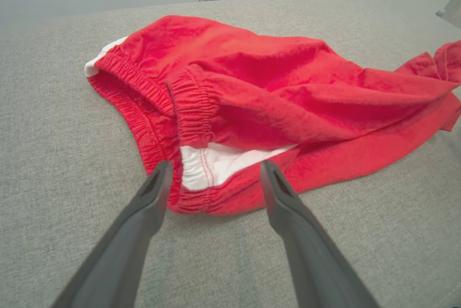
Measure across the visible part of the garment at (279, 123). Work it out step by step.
Actual size ≈ 28.0 cm
Edges: (117, 109), (430, 136)
Size in the image = √((430 - 117)² + (136 - 109)²) = 314 px
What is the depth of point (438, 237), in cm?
17.2
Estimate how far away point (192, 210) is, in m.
0.12
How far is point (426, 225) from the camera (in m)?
0.17
